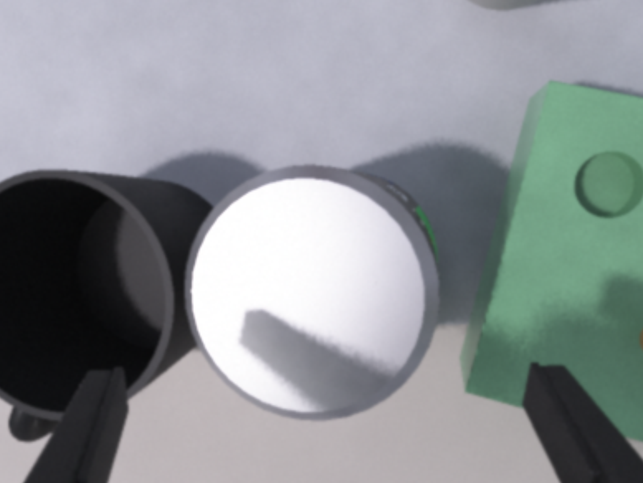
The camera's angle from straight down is 10 deg.
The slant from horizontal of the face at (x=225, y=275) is 0 deg.
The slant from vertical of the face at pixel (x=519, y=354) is 90 deg.
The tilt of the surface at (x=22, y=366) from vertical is 1 deg.
